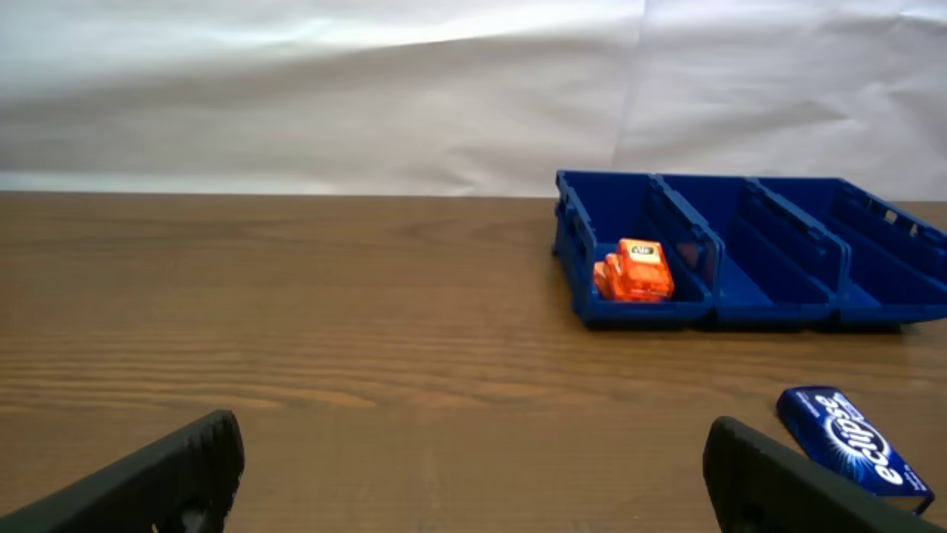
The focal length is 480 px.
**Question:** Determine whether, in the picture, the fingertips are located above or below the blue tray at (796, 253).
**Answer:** below

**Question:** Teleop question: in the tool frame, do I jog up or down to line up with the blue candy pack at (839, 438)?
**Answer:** down

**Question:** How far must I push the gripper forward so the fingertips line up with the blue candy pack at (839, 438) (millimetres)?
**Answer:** 143 mm

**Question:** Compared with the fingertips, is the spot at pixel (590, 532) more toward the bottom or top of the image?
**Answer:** bottom

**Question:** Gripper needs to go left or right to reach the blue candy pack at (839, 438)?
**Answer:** right

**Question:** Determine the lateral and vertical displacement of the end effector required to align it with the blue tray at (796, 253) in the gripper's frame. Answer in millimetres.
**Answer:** right by 267 mm; down by 98 mm

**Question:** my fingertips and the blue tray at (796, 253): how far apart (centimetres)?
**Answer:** 42.8 cm

